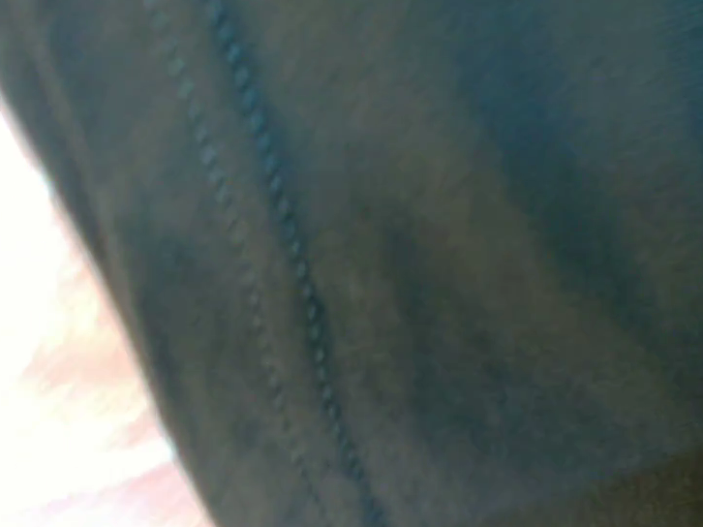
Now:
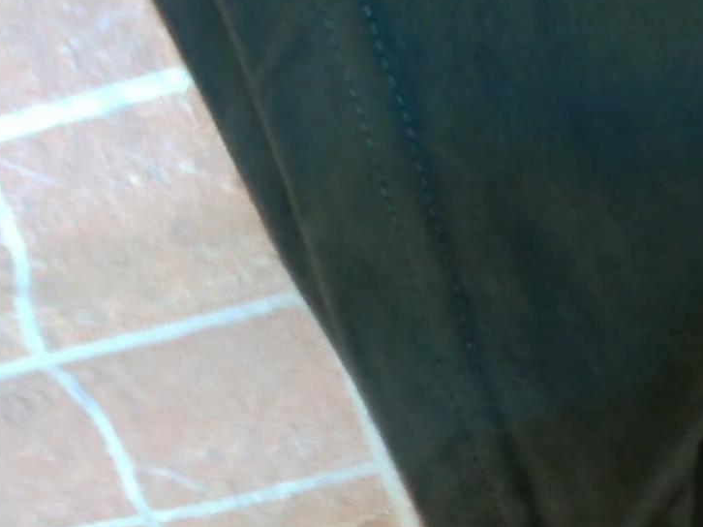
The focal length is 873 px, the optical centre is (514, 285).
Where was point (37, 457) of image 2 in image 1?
out of view
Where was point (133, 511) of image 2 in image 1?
out of view
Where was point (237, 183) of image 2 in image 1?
[119, 315]
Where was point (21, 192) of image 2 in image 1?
out of view
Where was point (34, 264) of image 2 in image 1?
out of view
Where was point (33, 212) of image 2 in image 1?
out of view
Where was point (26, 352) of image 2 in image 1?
out of view
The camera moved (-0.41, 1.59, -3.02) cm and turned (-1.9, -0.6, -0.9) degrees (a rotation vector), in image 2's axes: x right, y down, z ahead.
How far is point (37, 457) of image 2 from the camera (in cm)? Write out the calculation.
Match in image 1: out of view, so can't triangulate
Estimated depth: about 16.5 cm
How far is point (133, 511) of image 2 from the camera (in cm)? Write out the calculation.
Match in image 1: out of view, so can't triangulate
Estimated depth: about 16.9 cm
